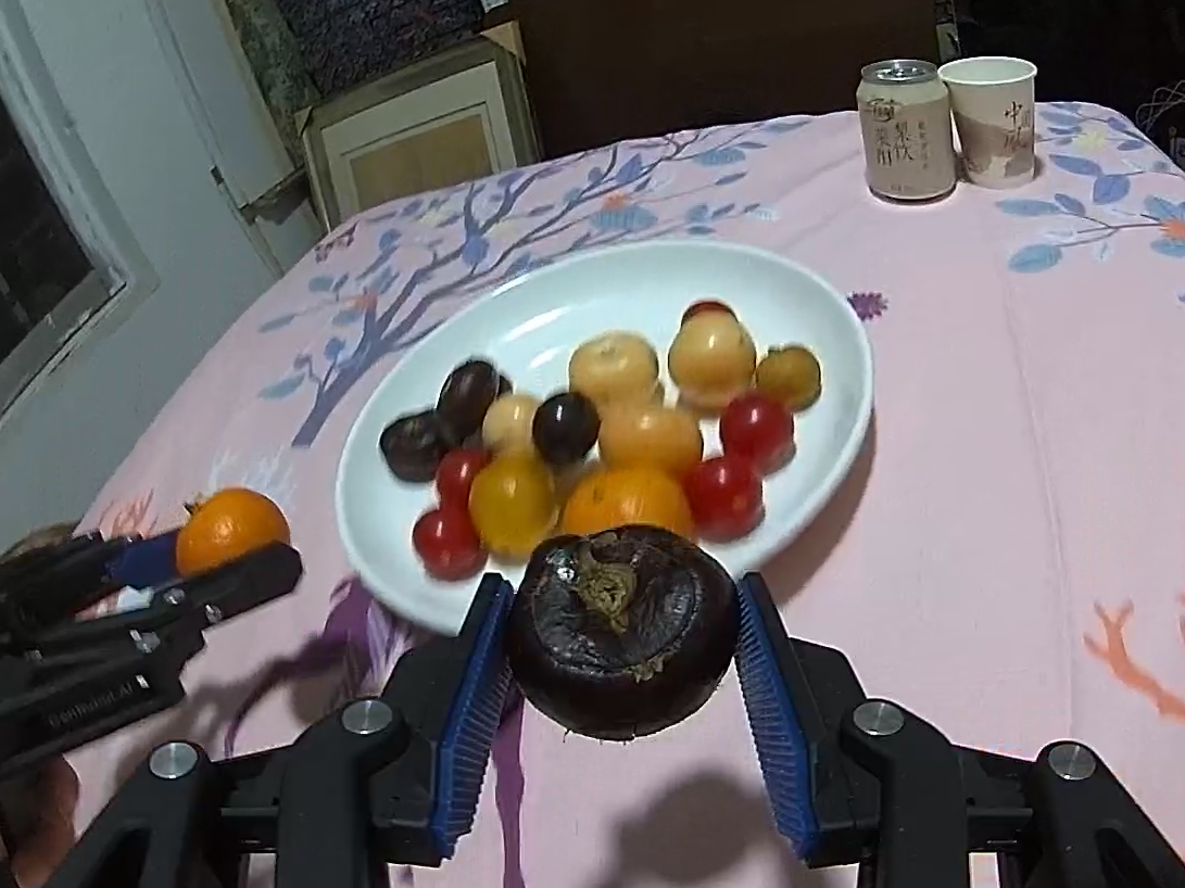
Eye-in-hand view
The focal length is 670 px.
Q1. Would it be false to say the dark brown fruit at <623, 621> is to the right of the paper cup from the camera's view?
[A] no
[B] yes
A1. [B]

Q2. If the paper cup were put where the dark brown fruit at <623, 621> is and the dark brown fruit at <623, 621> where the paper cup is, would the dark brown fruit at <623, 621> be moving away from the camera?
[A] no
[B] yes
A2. [B]

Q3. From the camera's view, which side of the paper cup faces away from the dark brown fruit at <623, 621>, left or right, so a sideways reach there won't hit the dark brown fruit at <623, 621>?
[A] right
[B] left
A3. [A]

